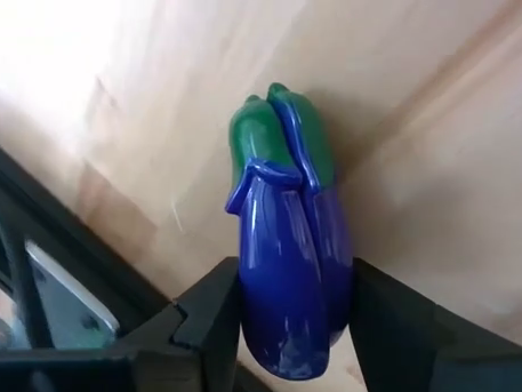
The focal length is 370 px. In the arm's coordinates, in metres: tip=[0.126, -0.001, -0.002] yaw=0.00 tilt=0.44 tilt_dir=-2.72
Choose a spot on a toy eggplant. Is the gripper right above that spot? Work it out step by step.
Toy eggplant: pixel (296, 256)
Going straight down, the gripper lands at: (292, 273)
Error right in the picture ≈ 0.007 m
Error up in the picture ≈ 0.022 m
Picture right, in the arm's axes = (cos(yaw), sin(yaw)) = (cos(0.00), sin(0.00)) = (1.000, 0.000)
Picture up, in the arm's axes = (-sin(yaw), cos(yaw)) = (0.000, 1.000)
Move = error right × picture right + error up × picture up = 0.007 × (1.000, 0.000) + 0.022 × (0.000, 1.000) = (0.007, 0.022) m
Target = tip + move = (0.126, -0.001) + (0.007, 0.022) = (0.133, 0.021) m
Length of the move = √(0.007² + 0.022²) = 0.023 m
Lined up (within 0.02 m)? 0.023 ≥ 0.02, so no
